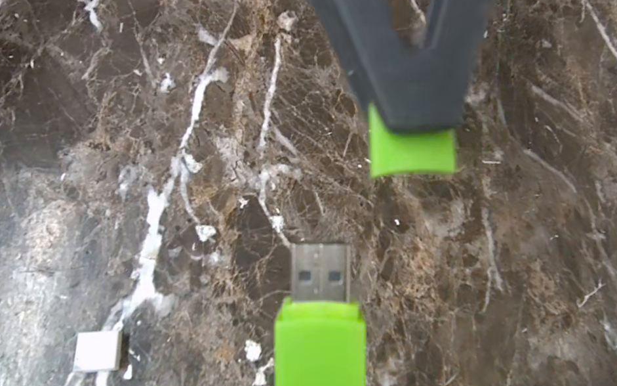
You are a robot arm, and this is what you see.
farther item, the spot at (65, 60) vs the marble tabletop at pixel (2, 218): the spot at (65, 60)
farther item, the spot at (128, 230) vs the spot at (73, 3): the spot at (73, 3)
farther item, the spot at (207, 31) vs the spot at (593, 346): the spot at (207, 31)
estimated depth of the spot at (372, 221): 25.7 cm
the spot at (178, 26) camera distance: 29.0 cm
the spot at (372, 221) → the marble tabletop at pixel (2, 218) length: 19.6 cm
